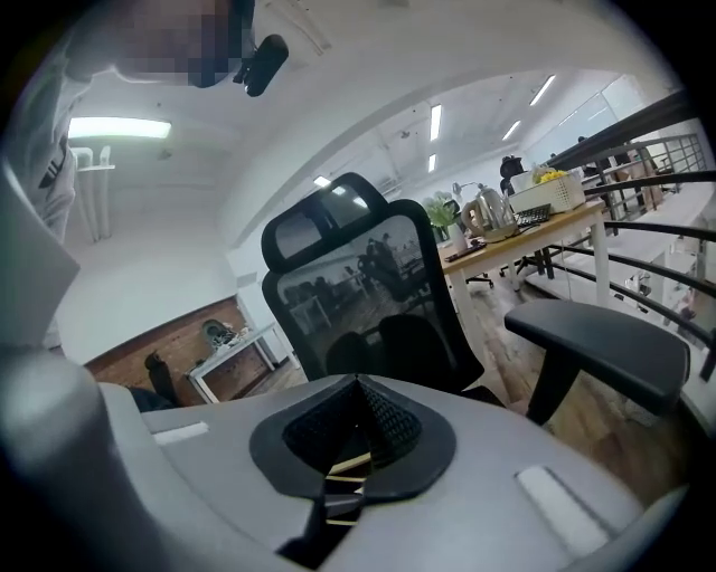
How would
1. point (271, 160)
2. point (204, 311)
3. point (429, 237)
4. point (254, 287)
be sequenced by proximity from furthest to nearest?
point (254, 287) > point (204, 311) > point (271, 160) > point (429, 237)

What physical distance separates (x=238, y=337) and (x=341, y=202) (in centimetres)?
206.3

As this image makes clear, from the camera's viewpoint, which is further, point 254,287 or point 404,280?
point 254,287

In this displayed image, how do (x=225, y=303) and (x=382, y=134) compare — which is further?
(x=382, y=134)

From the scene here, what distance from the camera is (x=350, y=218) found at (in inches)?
16.35

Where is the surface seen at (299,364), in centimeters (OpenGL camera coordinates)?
(-87.5, -104.2, -219.8)

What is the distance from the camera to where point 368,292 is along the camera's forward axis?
0.428 m

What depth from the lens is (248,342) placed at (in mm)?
1677

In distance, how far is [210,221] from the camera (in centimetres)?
218.7

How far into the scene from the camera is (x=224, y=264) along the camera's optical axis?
2.248 metres

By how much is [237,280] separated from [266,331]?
1011 mm

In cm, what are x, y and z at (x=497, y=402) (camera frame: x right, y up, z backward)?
(33.1, -27.3, -29.9)

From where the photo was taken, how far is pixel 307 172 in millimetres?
1612

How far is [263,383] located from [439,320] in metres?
2.691

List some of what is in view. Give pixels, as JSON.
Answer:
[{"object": "wooden desk", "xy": [526, 229]}, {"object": "armrest", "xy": [600, 334]}]

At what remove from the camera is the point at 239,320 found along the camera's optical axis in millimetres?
2335

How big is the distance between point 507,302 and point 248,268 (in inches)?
134.91

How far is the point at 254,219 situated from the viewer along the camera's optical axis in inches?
76.67
